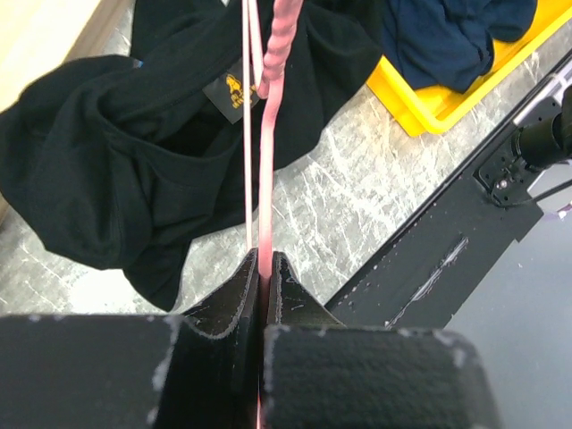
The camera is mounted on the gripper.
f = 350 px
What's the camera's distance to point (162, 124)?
28.0 centimeters
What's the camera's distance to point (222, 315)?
7.9 centimeters
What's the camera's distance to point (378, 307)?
42.0 centimeters
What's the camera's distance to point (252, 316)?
8.0 centimeters
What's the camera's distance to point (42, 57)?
37.8 centimeters
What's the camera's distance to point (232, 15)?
25.2 centimeters
